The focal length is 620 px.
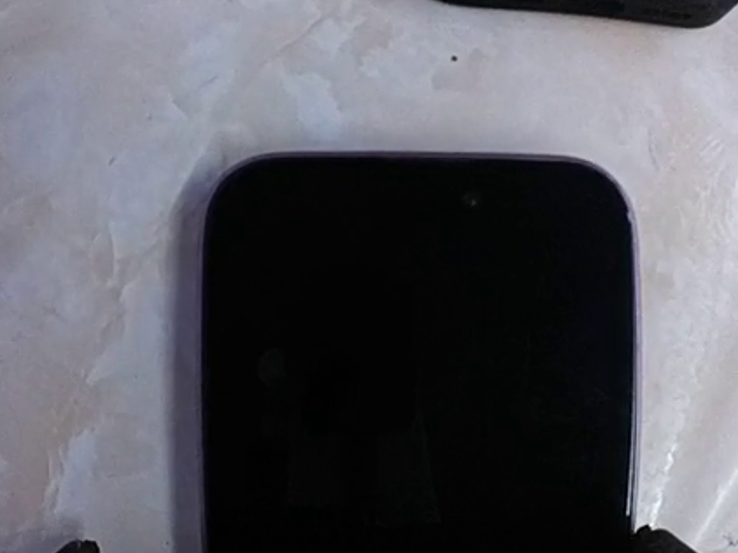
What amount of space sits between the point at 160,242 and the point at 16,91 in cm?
4.5

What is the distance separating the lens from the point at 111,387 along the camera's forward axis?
100 millimetres

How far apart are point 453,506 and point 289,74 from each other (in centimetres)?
8.0

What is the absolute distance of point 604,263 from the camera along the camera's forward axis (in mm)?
100

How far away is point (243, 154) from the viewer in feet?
0.35

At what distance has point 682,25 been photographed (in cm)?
11.0

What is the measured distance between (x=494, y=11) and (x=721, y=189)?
5.7 centimetres

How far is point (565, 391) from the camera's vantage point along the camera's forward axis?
0.321 ft

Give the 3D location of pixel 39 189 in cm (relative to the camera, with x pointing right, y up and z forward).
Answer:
(-6.1, 1.6, 10.3)

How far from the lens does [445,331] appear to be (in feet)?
0.32

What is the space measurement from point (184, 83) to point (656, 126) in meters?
0.09

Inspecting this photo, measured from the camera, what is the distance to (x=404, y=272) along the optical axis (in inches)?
3.89

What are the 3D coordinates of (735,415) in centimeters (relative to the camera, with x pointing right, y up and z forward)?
(7.2, -2.7, 10.4)

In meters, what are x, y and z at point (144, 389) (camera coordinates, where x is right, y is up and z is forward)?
(-0.039, -0.019, 0.101)

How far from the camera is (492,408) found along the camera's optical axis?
9.7cm

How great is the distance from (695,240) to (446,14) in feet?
0.21

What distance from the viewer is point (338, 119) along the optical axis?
10.7 centimetres

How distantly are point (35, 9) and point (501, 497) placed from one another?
129 mm
